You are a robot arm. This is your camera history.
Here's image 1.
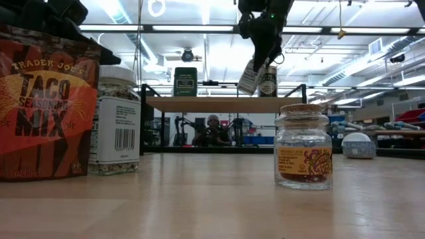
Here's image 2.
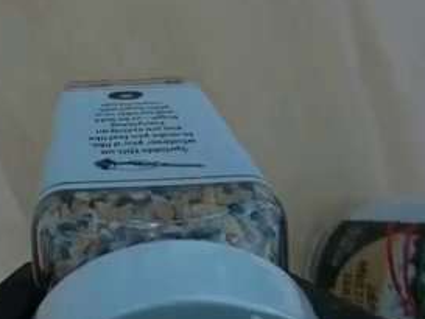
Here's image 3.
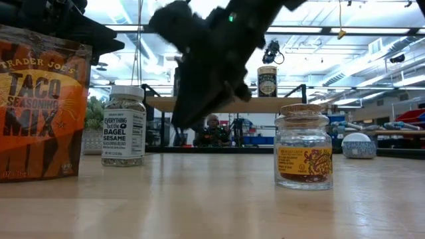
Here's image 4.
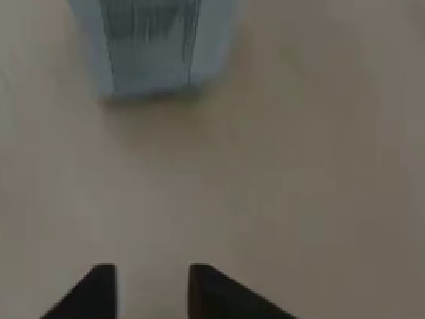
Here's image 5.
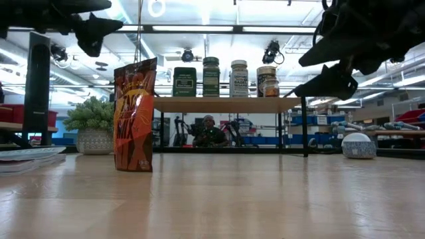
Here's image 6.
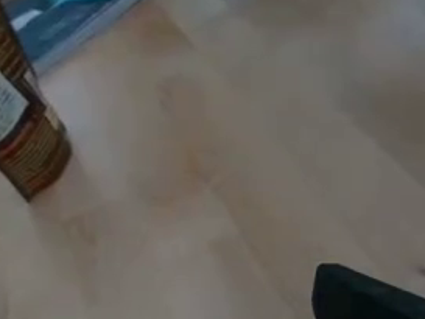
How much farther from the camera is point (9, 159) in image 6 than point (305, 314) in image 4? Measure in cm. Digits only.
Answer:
12.6
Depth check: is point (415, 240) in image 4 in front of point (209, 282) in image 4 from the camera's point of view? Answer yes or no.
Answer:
no
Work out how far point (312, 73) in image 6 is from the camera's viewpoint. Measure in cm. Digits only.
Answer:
34.2
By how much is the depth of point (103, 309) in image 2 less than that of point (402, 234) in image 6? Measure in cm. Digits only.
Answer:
18.6
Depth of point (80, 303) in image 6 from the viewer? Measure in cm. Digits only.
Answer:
24.7
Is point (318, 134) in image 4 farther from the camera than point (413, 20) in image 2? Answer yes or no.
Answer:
no
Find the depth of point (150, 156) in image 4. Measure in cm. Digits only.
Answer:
16.9
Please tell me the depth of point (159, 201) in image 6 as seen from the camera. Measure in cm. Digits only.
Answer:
28.8
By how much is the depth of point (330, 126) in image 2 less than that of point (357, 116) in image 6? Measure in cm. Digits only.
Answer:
10.4
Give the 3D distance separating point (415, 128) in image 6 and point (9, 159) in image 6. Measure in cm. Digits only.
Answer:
22.3
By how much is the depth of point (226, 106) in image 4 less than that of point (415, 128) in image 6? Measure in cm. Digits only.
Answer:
11.6
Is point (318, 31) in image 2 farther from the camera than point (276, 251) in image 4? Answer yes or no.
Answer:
yes
